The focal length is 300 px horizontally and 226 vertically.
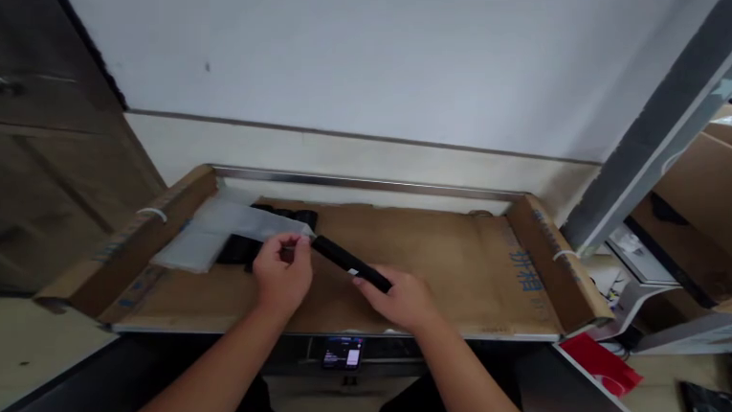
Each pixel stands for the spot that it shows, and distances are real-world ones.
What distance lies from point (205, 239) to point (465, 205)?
0.493 m

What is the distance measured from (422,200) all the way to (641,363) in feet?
3.985

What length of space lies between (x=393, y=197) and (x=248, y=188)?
11.67 inches

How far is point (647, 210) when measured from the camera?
20.55 inches

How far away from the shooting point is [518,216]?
0.571 m

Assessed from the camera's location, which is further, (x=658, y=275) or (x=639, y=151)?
(x=658, y=275)

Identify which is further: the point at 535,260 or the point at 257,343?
the point at 535,260

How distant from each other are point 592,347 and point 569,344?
0.214ft

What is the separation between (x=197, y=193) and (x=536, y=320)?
23.61 inches

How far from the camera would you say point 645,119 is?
0.356 metres

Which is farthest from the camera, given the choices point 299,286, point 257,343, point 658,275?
point 658,275

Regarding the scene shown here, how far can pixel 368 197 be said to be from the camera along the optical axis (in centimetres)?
66.6

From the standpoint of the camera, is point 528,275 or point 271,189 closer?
point 528,275

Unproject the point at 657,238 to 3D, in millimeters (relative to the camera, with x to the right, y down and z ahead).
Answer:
(555, 82, 491)

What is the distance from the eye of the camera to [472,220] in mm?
622

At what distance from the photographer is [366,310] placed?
0.431 metres

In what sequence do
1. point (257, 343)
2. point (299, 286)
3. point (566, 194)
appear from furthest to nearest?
point (566, 194)
point (299, 286)
point (257, 343)

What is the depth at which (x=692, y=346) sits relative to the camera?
0.934 metres

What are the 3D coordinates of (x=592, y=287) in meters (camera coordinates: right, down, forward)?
(0.302, 0.146, 0.357)

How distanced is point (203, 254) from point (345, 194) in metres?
0.296

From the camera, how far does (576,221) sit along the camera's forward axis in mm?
461

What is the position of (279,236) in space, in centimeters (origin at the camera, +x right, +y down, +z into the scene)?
(-11.4, 5.6, 43.5)

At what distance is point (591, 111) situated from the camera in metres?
0.460
